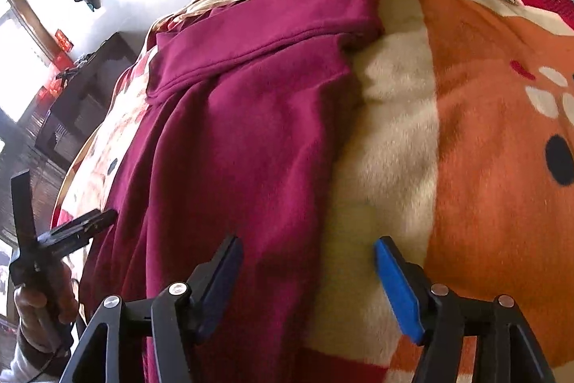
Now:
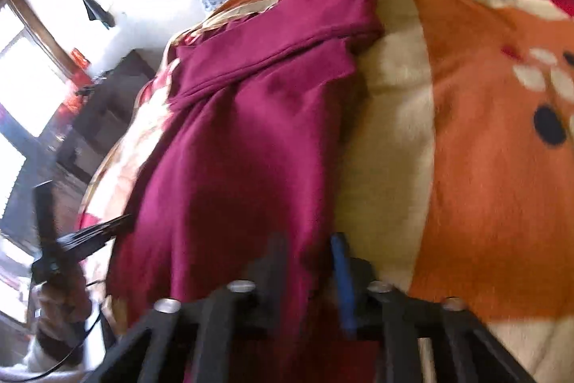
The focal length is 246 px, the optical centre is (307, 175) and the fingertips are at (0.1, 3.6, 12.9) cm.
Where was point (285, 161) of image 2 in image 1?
[269, 167]
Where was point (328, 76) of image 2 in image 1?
[319, 75]
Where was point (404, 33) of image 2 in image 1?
[406, 34]
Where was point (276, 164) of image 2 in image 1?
[259, 169]
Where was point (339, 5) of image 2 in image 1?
out of view
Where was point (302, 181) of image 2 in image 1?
[288, 191]
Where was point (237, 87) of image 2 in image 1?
[219, 81]
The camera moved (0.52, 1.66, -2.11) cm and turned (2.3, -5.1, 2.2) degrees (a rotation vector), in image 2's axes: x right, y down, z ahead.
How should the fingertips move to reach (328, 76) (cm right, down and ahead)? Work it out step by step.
In image 1: (319, 75)
Lens distortion: small
Corrected for the turn = (319, 75) rotated by (-2.3, 5.1, -2.2) degrees = (337, 85)
Parallax in x = 337 - 328 = 9 px, too small to triangulate
Depth by eye ~ 20.2 cm
Right of the camera ~ 1.8 cm
Down from the camera ~ -8.6 cm
Offset = (right, down, depth) - fingertips = (1.8, -8.6, 20.2) - (0.1, 3.6, 12.9) = (1.7, -12.2, 7.3) cm
Between the fingers? no
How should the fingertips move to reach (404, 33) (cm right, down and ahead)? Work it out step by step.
In image 1: (406, 34)
Lens distortion: noticeable, but triangulation still works here
Corrected for the turn = (406, 34) rotated by (-2.3, 5.1, -2.2) degrees = (424, 37)
Parallax in x = 424 - 404 = 20 px
Pixels from centre = 424 - 307 = 117 px
Depth = (focal length * move right - pixels from centre * move ahead) / parallax = (246 * 0.52 - 117 * (-2.11)) / 20 = (127.92 - (-246.87)) / 20 = 374.79 / 20 = 18.7 cm
Right of the camera ~ 9.0 cm
Down from the camera ~ -13.1 cm
Offset = (right, down, depth) - fingertips = (9.0, -13.1, 18.7) - (0.1, 3.6, 12.9) = (8.9, -16.7, 5.8) cm
Between the fingers? no
